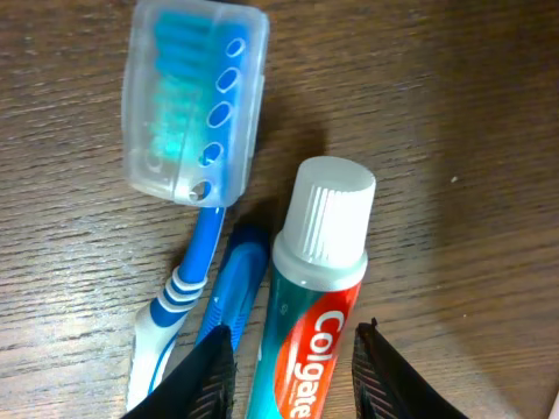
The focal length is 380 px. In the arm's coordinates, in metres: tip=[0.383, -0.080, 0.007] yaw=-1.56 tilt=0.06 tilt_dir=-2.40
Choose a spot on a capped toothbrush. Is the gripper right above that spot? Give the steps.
Capped toothbrush: at (193, 105)
Where the gripper would land: (293, 343)
Offset right in the image: about -0.017 m
Offset up in the image: about 0.060 m
Image right, in the arm's axes = (cos(yaw), sin(yaw)) = (cos(-1.56), sin(-1.56)) = (0.011, -1.000)
Image up, in the arm's axes = (-sin(yaw), cos(yaw)) = (1.000, 0.011)
Move = offset right * image right + offset up * image up = -0.017 * (0.011, -1.000) + 0.060 * (1.000, 0.011) = (0.060, 0.018) m
New position = tip + move = (0.383, -0.080) + (0.060, 0.018) = (0.443, -0.062) m
Length of the move = sqrt(0.060^2 + 0.018^2) = 0.063 m
Lined up (within 0.02 m)? 0.063 >= 0.02, so no
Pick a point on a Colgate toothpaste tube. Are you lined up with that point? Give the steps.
Colgate toothpaste tube: at (313, 290)
Where the gripper would land: (293, 343)
Offset right in the image: about 0.004 m
Offset up in the image: about 0.024 m
Image right, in the arm's axes = (cos(yaw), sin(yaw)) = (cos(-1.56), sin(-1.56)) = (0.011, -1.000)
Image up, in the arm's axes = (-sin(yaw), cos(yaw)) = (1.000, 0.011)
Move = offset right * image right + offset up * image up = 0.004 * (0.011, -1.000) + 0.024 * (1.000, 0.011) = (0.024, -0.004) m
New position = tip + move = (0.383, -0.080) + (0.024, -0.004) = (0.407, -0.084) m
Length of the move = sqrt(0.024^2 + (-0.004)^2) = 0.024 m
Lined up (within 0.02 m)? 0.024 >= 0.02, so no
